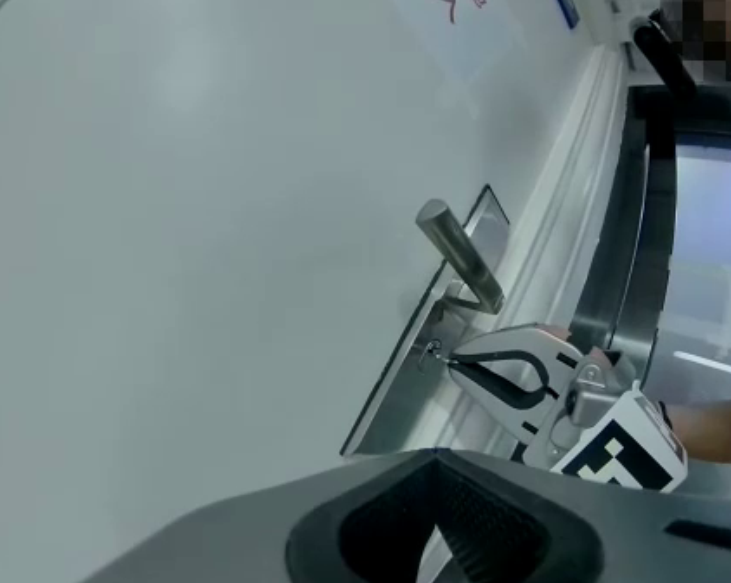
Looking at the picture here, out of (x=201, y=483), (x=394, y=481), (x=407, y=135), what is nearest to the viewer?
(x=394, y=481)

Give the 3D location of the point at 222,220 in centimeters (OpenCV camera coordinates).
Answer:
(-9.3, -4.7, 16.7)

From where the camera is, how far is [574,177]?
352mm

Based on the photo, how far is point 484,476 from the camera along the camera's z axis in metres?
0.068

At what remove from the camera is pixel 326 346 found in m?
0.215

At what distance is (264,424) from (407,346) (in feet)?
0.480

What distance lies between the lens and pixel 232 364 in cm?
18.1

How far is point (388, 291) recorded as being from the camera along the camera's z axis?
239mm

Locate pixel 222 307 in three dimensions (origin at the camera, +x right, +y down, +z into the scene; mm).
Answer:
(-97, 9, 174)

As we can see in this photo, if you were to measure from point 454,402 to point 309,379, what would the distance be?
0.557 ft

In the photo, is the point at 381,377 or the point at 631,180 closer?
the point at 381,377

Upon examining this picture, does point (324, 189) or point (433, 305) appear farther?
point (433, 305)

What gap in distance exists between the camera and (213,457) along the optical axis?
17.5cm

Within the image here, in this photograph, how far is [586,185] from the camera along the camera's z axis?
14.49 inches

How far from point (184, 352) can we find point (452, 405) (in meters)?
0.263

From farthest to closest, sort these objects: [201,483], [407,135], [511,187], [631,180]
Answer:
[631,180] → [511,187] → [407,135] → [201,483]

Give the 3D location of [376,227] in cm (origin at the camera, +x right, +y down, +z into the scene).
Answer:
(0.9, -5.5, 22.4)

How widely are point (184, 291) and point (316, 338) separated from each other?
0.326ft

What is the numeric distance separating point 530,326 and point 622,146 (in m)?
1.103

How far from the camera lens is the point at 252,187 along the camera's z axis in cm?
17.3

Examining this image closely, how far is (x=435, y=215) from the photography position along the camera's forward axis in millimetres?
165

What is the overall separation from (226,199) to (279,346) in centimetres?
10.8

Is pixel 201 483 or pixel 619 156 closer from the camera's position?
pixel 201 483
